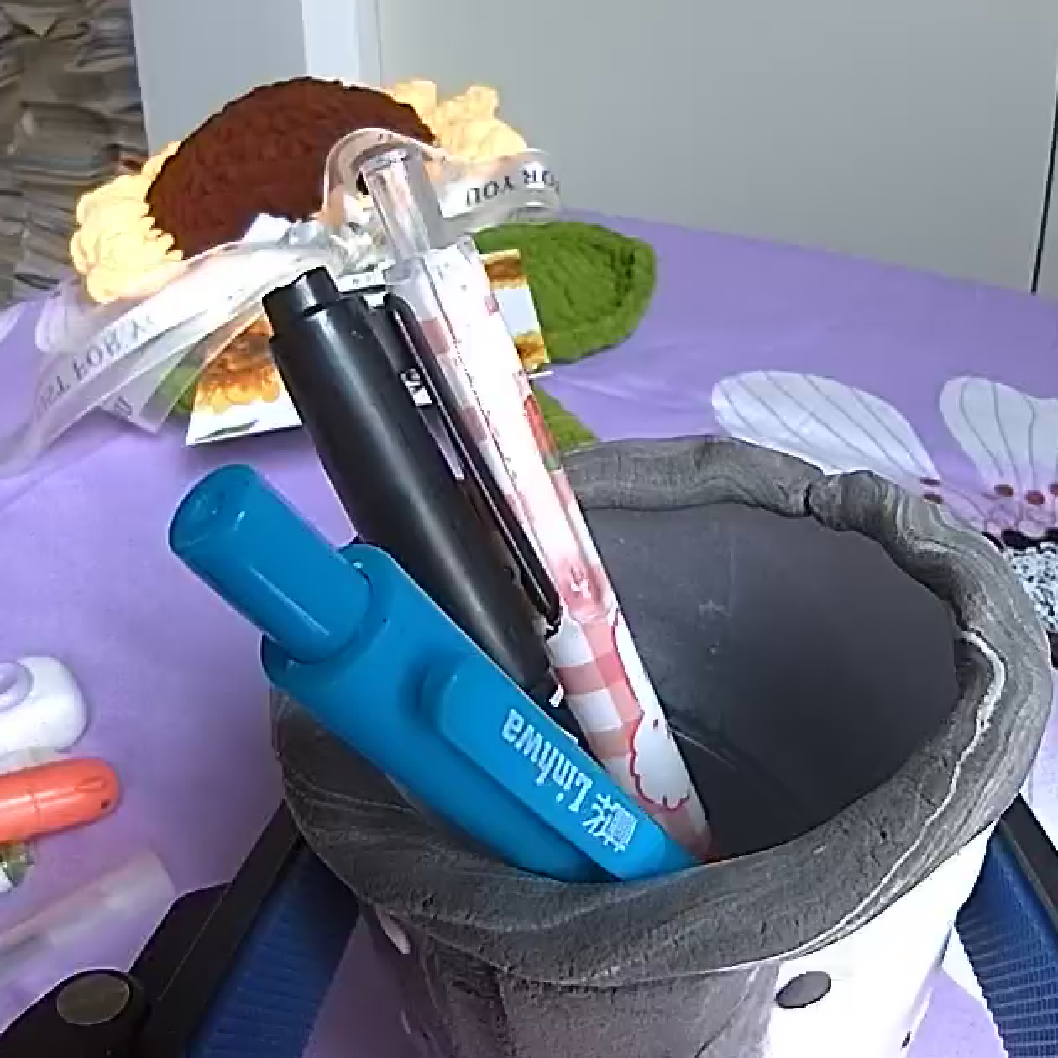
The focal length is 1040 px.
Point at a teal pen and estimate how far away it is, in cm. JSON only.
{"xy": [429, 701], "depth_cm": 6.8}
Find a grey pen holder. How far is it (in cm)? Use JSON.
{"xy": [733, 988], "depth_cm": 7.3}
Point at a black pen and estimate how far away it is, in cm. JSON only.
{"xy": [415, 469], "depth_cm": 8.3}
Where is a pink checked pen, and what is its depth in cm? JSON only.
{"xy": [533, 501], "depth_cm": 8.5}
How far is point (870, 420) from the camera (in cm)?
32.8
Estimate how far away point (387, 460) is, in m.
0.082
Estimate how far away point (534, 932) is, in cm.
7.1
